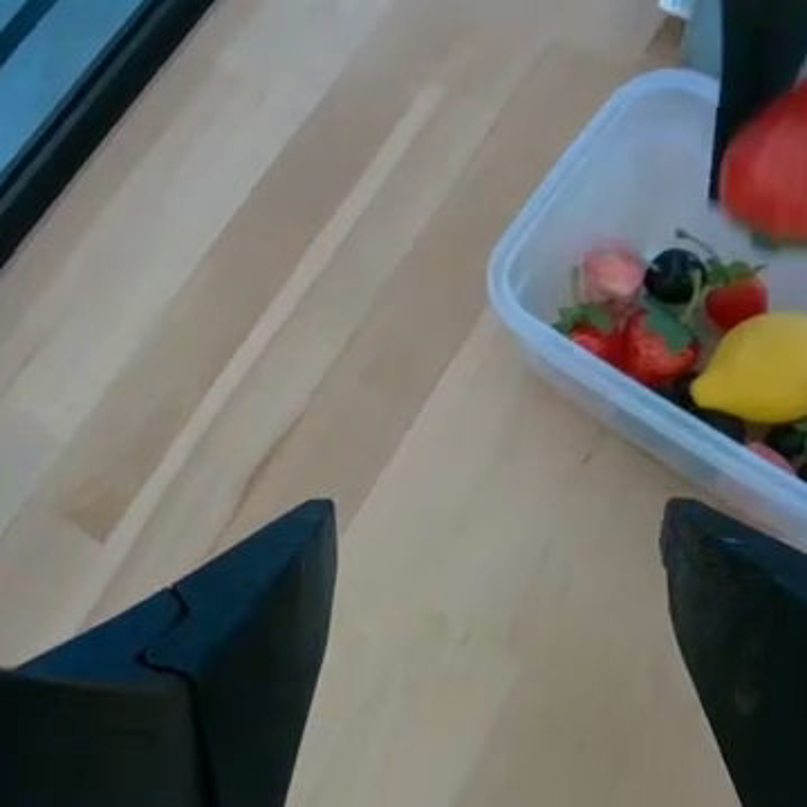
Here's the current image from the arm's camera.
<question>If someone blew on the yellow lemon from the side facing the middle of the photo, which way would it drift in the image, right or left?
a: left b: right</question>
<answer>b</answer>
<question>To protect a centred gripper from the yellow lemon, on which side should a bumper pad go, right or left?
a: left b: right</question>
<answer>b</answer>
